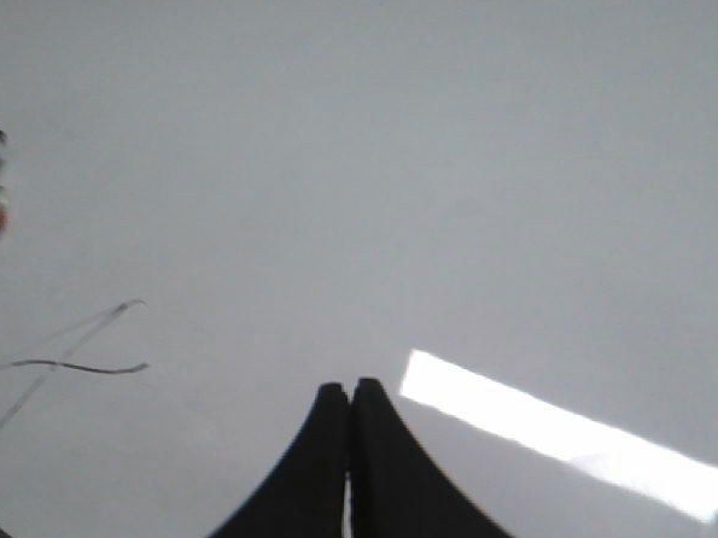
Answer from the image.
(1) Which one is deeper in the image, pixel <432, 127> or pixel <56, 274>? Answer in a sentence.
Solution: It's pixel <432, 127>.
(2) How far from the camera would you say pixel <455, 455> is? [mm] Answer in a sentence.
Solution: It's 290 mm away.
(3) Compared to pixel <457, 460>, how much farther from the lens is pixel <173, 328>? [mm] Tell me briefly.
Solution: Looks like 53 mm.
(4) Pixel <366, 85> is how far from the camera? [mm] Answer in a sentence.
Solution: It's roughly 467 mm from the lens.
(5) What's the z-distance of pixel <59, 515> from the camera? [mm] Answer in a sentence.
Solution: Its depth is about 285 mm.
